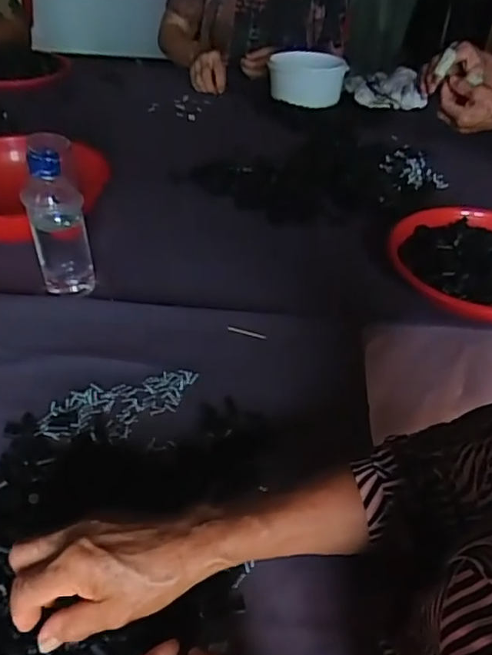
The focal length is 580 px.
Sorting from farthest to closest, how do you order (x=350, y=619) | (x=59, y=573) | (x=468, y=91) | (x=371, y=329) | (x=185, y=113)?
(x=185, y=113)
(x=468, y=91)
(x=371, y=329)
(x=350, y=619)
(x=59, y=573)

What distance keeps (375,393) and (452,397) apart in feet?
0.370

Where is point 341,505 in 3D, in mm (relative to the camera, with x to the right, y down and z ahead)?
(67, 126, 393)

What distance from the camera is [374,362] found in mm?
747

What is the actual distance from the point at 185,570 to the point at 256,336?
35.1 cm

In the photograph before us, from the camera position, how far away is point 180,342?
645mm

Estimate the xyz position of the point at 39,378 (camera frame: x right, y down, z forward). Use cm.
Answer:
(-20.7, 5.3, 59.0)

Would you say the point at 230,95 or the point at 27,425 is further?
the point at 230,95

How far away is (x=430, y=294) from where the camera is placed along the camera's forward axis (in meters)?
0.736

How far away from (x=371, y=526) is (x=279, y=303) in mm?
367

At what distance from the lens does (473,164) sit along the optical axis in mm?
1106

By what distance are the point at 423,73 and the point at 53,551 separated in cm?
94.8

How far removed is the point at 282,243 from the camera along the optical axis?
914 millimetres

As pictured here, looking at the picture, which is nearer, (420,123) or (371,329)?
(371,329)

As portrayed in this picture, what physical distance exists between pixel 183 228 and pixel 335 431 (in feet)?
1.584

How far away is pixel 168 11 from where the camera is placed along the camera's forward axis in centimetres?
142.5

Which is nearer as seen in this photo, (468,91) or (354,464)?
(354,464)

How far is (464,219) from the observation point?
0.894 m

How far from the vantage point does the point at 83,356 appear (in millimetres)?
623

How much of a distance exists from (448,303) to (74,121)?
0.889 metres

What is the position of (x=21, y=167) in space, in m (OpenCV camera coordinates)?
(-0.322, -0.228, 0.879)

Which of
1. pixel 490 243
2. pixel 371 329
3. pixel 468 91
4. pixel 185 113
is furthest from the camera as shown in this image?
pixel 185 113

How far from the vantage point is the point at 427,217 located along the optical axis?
88.5cm
